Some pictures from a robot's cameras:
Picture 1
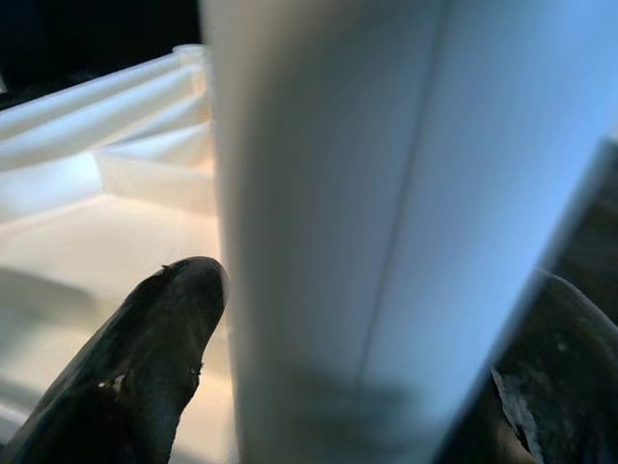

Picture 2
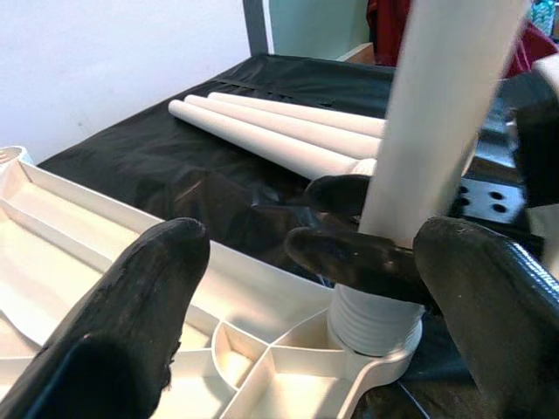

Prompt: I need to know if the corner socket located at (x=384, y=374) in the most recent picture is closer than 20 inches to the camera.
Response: yes

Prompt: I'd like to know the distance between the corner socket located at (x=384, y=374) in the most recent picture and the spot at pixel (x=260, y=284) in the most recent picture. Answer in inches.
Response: Around 3.7 inches, point to point.

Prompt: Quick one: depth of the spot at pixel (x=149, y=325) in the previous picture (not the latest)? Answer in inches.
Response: I'd estimate 2.7 inches.

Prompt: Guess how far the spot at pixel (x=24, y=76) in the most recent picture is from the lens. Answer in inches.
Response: Somewhere near 18.0 inches.

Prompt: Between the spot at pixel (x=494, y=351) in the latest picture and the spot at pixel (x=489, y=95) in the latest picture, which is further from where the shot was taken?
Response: My answer is the spot at pixel (x=489, y=95) in the latest picture.

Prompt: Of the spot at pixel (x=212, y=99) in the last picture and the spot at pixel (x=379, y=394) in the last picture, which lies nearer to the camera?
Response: The spot at pixel (x=379, y=394) in the last picture.

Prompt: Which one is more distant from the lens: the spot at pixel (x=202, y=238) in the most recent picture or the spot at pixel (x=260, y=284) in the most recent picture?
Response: The spot at pixel (x=260, y=284) in the most recent picture lies farther out.

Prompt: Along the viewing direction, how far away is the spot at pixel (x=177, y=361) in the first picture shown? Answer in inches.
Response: It's roughly 2.8 inches from the lens.

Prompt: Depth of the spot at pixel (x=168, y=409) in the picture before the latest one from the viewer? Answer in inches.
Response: Its depth is about 2.7 inches.

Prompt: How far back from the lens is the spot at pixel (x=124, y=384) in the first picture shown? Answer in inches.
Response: The spot at pixel (x=124, y=384) in the first picture shown sits about 2.4 inches away.

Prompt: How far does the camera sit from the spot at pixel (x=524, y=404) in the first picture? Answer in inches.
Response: I'd say 2.8 inches.

